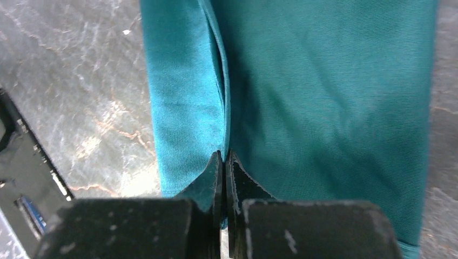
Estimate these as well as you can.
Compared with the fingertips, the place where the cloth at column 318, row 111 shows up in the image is higher.
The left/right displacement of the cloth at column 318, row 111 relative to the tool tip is 0.05 meters right.
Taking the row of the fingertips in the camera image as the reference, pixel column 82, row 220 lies below it.
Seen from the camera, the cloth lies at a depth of 0.13 meters.
